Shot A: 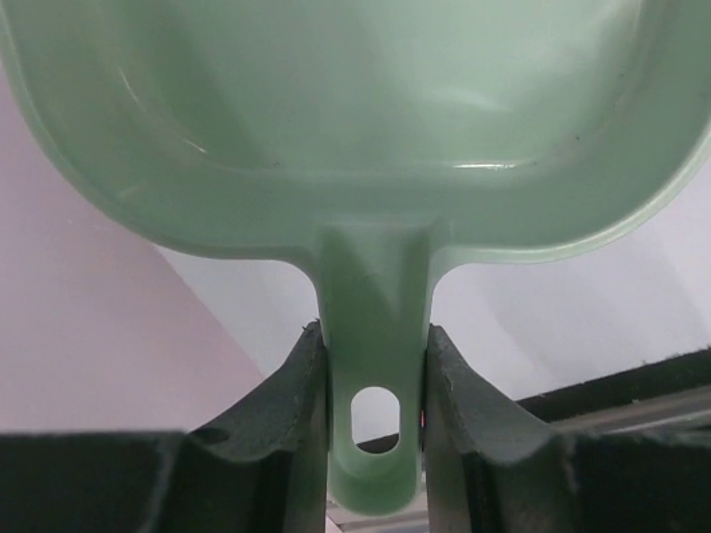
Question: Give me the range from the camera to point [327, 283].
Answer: The distance from the camera to point [327, 283] is 11.3 cm.

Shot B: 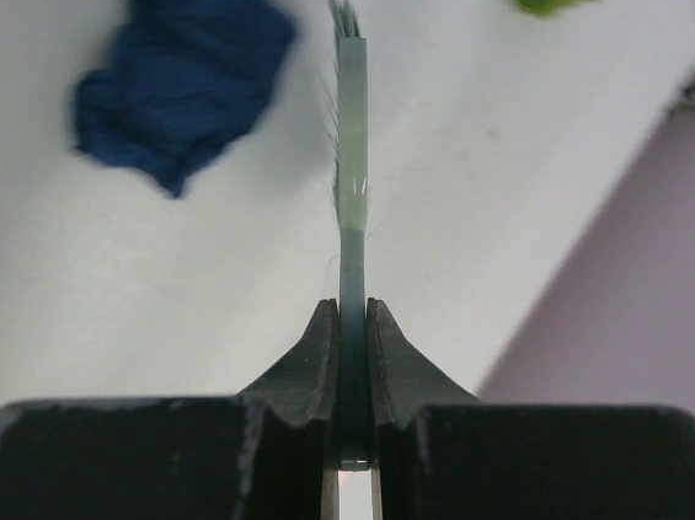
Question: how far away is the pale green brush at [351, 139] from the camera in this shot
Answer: From the lens, the pale green brush at [351, 139] is about 16.2 cm away.

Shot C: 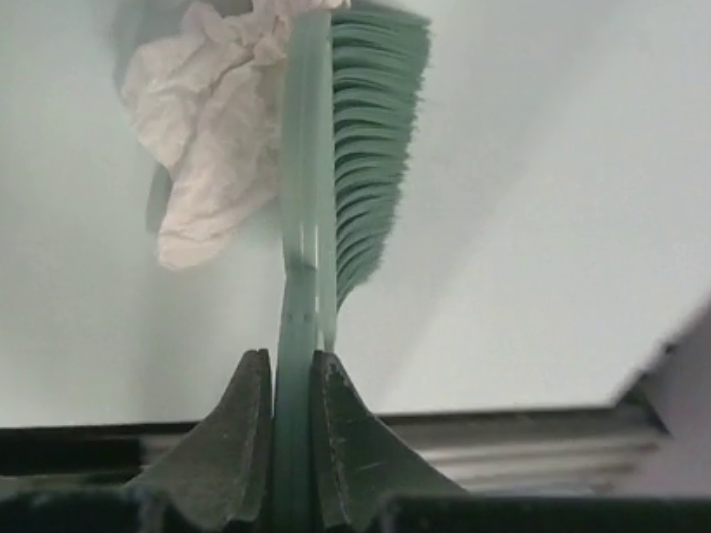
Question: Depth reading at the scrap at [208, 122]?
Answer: The scrap at [208, 122] has a depth from the camera of 22.5 cm.

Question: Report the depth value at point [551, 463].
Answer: Point [551, 463] is at a depth of 51.0 cm.

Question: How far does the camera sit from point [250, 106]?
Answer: The distance from the camera to point [250, 106] is 22.5 cm.

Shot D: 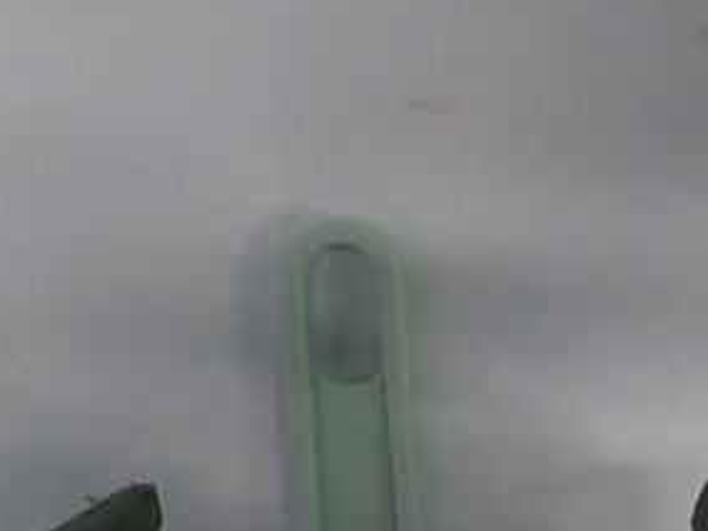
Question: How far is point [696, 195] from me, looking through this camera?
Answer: Along the camera's viewing axis, point [696, 195] is 15.7 cm out.

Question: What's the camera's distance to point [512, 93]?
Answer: In this image, the depth of point [512, 93] is roughly 16.2 cm.

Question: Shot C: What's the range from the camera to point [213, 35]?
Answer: Along the camera's viewing axis, point [213, 35] is 20.7 cm out.

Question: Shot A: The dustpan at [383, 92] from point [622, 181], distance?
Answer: The 3D distance between the dustpan at [383, 92] and point [622, 181] comes to 5.6 cm.

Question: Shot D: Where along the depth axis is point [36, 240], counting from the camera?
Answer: The estimated depth of point [36, 240] from the camera is 18.1 cm.

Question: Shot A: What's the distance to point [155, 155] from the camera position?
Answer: The distance from the camera to point [155, 155] comes out to 12.2 cm.

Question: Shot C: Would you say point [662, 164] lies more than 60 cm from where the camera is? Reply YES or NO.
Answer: NO

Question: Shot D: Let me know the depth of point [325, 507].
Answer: Point [325, 507] sits 17.4 cm from the camera.

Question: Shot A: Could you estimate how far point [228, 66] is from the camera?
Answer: The distance between the lens and point [228, 66] is 12.0 cm.

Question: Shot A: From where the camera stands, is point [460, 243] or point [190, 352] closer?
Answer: For point [460, 243] versus point [190, 352], closer to the camera is point [460, 243].

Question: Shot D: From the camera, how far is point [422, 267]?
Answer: The z-distance from the camera to point [422, 267] is 16.8 cm.

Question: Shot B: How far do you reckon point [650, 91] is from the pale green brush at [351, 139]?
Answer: The straight-line distance between point [650, 91] and the pale green brush at [351, 139] is 42.8 cm.

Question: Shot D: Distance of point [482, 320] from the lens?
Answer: The distance from the camera to point [482, 320] comes out to 16.6 cm.

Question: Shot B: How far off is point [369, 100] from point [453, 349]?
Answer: Point [453, 349] and point [369, 100] sit about 23.9 cm from each other.

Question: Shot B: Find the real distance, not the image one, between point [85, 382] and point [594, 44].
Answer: A string stretched from point [85, 382] to point [594, 44] would measure 45.9 cm.

